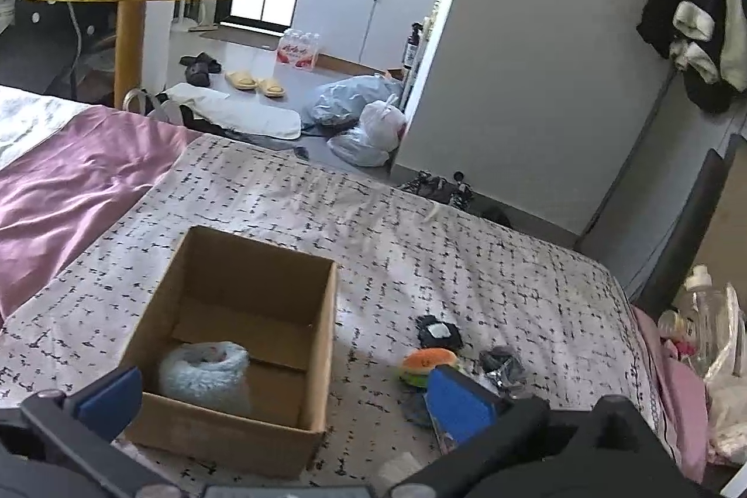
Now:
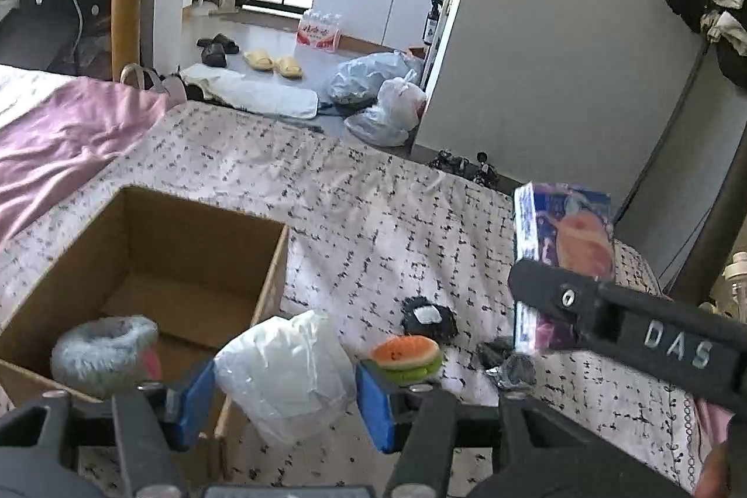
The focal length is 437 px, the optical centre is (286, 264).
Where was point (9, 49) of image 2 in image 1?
[5, 67]
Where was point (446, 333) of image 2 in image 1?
[454, 345]
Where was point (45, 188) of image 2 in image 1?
[85, 218]
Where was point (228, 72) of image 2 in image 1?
[213, 92]
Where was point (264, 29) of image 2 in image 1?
[242, 46]
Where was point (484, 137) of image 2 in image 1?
[460, 158]
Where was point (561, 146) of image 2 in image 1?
[534, 165]
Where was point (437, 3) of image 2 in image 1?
[418, 28]
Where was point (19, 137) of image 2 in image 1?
[45, 165]
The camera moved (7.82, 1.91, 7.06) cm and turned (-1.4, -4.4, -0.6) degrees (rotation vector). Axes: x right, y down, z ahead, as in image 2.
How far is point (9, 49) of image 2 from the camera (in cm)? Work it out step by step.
Same point in image 1: (5, 67)
Lens distortion: too large to triangulate
Depth ~ 100.2 cm
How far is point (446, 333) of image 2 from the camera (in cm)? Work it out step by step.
Same point in image 1: (454, 345)
Lens distortion: too large to triangulate
Depth ~ 38.4 cm
